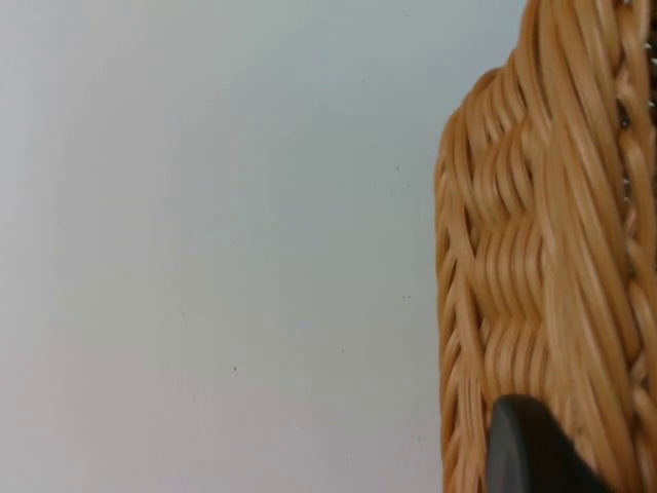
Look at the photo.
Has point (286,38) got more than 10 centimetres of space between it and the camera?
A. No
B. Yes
B.
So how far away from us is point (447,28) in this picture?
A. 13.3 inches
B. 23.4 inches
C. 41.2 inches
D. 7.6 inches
A.
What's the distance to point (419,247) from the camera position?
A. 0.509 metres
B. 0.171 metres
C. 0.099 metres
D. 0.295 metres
D.
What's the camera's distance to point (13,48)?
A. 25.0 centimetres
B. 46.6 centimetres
A.
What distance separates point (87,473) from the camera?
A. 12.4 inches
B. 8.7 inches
B.
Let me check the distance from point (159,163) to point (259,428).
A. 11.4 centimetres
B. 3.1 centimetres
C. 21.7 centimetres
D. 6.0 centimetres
A.
